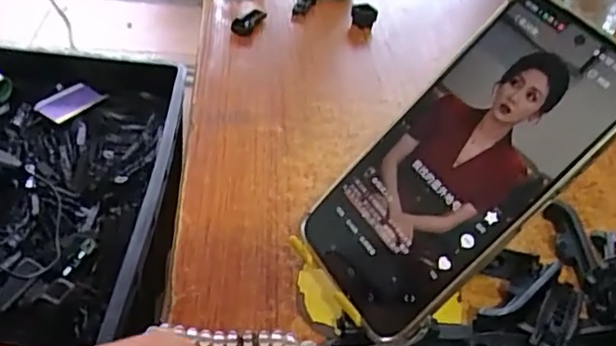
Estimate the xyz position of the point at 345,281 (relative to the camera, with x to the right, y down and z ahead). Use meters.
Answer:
(0.018, 0.053, 0.306)

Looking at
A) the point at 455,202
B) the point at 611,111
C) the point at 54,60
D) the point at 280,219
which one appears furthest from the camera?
the point at 54,60

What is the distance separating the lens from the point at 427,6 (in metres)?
0.675

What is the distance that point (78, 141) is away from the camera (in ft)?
3.070

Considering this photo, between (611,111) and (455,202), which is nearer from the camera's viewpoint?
(611,111)

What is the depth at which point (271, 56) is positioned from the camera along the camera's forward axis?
1.850 ft

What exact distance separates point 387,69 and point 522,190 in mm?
302

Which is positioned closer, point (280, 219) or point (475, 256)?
point (475, 256)

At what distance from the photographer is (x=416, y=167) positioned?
11.63 inches

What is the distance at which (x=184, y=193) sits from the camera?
1.280 ft

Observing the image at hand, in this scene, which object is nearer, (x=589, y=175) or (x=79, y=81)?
(x=589, y=175)

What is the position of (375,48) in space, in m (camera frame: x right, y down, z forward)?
(0.065, -0.120, 0.586)

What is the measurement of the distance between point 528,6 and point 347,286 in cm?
16.0

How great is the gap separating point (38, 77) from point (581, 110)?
95.8 cm

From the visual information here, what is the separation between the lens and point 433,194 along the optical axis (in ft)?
0.954

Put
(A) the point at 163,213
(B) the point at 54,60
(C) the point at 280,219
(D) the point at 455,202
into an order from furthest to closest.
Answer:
(B) the point at 54,60 → (A) the point at 163,213 → (C) the point at 280,219 → (D) the point at 455,202

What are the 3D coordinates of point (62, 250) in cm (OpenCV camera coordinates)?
(-30.3, 9.5, 76.4)

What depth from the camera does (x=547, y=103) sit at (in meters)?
0.269

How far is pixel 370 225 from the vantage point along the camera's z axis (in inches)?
11.94

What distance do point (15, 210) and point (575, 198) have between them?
0.689m

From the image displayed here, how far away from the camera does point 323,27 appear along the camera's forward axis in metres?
0.610

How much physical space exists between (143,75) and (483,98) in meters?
0.824

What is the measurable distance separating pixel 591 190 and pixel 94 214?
625 mm
